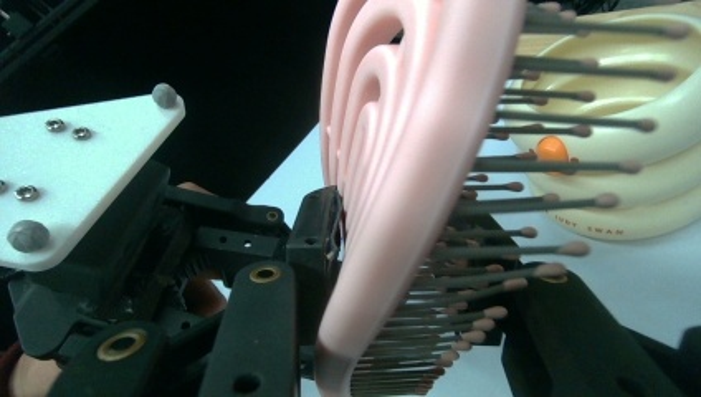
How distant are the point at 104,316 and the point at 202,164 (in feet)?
3.50

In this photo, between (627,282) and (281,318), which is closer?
(281,318)

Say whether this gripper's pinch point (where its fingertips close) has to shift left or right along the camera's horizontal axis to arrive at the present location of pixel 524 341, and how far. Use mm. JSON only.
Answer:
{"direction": "right", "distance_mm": 23}

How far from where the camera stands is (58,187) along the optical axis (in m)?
0.09

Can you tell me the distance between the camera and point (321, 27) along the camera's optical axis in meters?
1.20

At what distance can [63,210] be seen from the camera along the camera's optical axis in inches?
3.53

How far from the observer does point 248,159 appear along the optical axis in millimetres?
1192

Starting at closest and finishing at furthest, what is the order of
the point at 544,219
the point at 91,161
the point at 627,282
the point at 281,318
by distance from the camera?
the point at 281,318, the point at 91,161, the point at 627,282, the point at 544,219

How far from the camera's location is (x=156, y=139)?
0.10 m

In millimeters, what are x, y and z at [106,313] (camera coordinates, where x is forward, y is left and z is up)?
(119, 81, -38)

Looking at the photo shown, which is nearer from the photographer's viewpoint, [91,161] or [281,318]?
[281,318]

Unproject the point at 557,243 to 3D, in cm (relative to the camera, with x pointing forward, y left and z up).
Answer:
(24.1, -14.1, -3.1)

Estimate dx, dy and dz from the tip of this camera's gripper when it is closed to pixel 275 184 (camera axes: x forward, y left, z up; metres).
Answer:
(0.399, 0.114, 0.026)

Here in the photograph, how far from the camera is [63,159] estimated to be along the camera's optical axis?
0.313 ft

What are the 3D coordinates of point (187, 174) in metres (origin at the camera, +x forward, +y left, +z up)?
(1.089, 0.492, 0.071)

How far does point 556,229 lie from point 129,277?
25.3 centimetres

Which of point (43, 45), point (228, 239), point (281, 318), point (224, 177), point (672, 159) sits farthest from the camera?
point (224, 177)

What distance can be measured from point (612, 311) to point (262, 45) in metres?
1.13

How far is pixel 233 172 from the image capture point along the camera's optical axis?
117.8 cm

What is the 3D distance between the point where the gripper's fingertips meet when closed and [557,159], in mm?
120

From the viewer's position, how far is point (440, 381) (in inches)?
8.98

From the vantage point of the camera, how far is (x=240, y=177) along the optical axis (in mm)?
1197

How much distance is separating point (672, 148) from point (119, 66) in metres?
1.09

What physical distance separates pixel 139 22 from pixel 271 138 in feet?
1.58

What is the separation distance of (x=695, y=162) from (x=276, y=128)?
1.15 m

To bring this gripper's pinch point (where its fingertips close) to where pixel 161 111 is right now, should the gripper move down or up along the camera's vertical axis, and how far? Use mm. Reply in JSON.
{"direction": "up", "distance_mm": 32}
